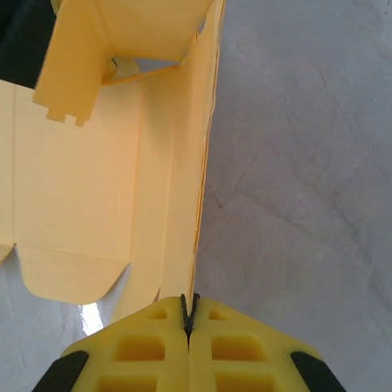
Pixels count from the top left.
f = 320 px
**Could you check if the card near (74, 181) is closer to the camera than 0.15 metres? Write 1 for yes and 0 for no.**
0

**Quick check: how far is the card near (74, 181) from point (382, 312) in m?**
roughly 0.245 metres

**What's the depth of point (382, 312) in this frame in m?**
roughly 0.225 metres

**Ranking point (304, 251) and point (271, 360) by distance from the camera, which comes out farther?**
point (304, 251)

